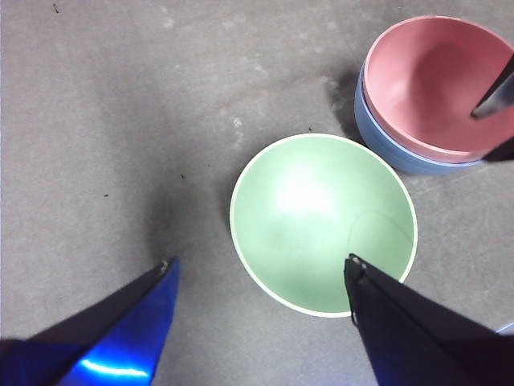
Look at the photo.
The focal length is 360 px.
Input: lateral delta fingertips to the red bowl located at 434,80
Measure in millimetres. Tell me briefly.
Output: My estimate is 184 mm right.
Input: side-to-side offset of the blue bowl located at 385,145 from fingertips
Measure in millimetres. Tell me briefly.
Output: I'd say 110 mm right.
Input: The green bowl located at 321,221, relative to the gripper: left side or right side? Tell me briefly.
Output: Right, that's it.
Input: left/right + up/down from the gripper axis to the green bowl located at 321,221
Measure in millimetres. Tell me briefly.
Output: You'd move 58 mm right and 79 mm down.
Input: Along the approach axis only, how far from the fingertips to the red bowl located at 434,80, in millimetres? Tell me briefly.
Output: About 298 mm along the axis.
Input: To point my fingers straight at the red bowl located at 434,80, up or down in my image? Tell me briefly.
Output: Camera frame says up.
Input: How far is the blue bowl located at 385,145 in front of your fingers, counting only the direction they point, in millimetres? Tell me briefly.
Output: 208 mm ahead.
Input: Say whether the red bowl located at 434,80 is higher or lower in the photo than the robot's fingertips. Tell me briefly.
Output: In the photo, the red bowl located at 434,80 appears higher than the robot's fingertips.
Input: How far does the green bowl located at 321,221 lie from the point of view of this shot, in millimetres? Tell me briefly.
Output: Its depth is about 358 mm.
